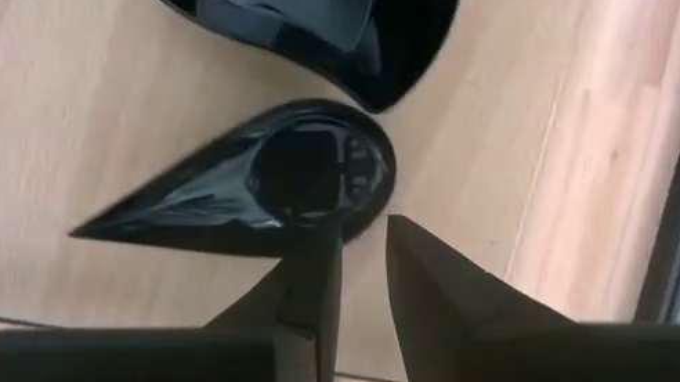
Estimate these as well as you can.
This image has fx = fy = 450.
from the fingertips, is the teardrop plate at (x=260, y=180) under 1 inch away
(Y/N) N
